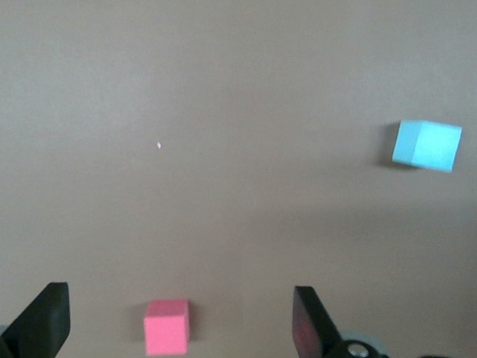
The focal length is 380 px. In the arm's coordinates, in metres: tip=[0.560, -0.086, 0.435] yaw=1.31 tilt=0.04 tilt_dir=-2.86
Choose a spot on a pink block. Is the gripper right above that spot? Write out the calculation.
Pink block: at (166, 320)
Going straight down, the gripper lands at: (205, 185)
Error right in the picture ≈ -0.060 m
Error up in the picture ≈ -0.195 m
Picture right, in the arm's axes = (cos(yaw), sin(yaw)) = (cos(1.31), sin(1.31)) = (0.258, 0.966)
Picture up, in the arm's axes = (-sin(yaw), cos(yaw)) = (-0.966, 0.258)
Move = error right × picture right + error up × picture up = -0.060 × (0.258, 0.966) + (-0.195) × (-0.966, 0.258) = (0.173, -0.108) m
New position = tip + move = (0.560, -0.086) + (0.173, -0.108) = (0.733, -0.194) m
Length of the move = √(0.173² + (-0.108)²) = 0.204 m
Lined up (within 0.02 m)? 0.204 ≥ 0.02, so no
